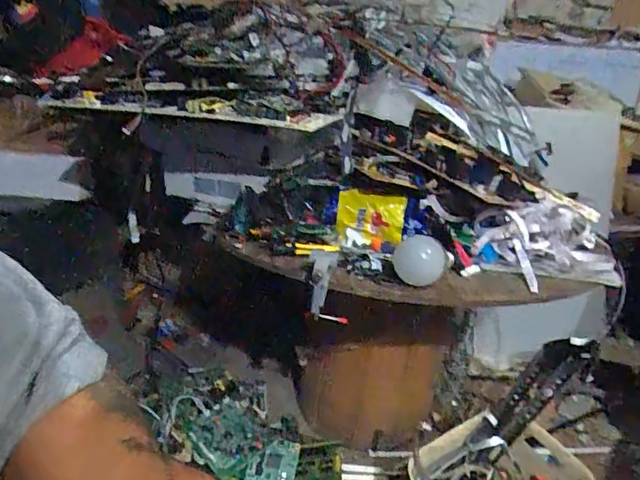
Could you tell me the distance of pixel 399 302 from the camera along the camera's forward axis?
61.2 cm

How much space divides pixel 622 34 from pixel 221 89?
6.049 ft

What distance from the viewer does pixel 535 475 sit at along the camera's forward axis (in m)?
0.87

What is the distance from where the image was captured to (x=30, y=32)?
91.8 cm

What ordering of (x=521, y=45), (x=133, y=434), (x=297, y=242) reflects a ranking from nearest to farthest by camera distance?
1. (x=133, y=434)
2. (x=297, y=242)
3. (x=521, y=45)

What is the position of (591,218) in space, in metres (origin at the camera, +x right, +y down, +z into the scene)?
(0.461, -0.036, 0.837)

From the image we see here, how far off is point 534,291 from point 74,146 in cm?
90.3

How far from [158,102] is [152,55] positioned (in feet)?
0.44

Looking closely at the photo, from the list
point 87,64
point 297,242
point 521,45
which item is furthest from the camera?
point 521,45

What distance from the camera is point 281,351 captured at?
3.736 feet

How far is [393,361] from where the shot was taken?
1063mm

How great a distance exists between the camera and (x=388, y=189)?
718 millimetres

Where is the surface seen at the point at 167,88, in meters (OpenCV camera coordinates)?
(-0.223, -0.222, 0.723)

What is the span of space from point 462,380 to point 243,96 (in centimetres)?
87.9

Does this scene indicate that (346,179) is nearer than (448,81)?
Yes

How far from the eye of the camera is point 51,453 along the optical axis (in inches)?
10.04

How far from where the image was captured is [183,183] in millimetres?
872

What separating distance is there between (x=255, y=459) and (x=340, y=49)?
0.69m

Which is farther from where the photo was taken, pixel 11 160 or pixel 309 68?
pixel 11 160

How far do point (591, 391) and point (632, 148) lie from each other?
941 mm

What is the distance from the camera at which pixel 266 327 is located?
3.653ft

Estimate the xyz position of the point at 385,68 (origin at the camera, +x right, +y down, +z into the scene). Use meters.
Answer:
(0.108, -0.284, 0.814)

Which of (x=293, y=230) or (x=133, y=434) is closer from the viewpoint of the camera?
(x=133, y=434)
